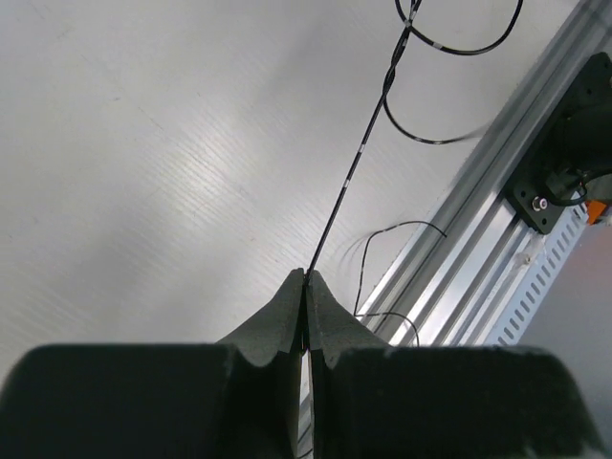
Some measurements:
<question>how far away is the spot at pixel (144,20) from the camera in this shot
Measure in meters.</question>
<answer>around 0.228 meters</answer>
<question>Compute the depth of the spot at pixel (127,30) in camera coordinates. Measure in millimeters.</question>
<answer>around 225 millimeters</answer>
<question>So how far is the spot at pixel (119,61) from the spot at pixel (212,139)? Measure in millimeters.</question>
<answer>around 70 millimeters</answer>
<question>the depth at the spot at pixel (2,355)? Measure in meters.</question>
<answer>around 0.210 meters</answer>
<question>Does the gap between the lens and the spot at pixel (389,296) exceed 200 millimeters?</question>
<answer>yep</answer>
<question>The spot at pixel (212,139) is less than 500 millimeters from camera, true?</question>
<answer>yep</answer>
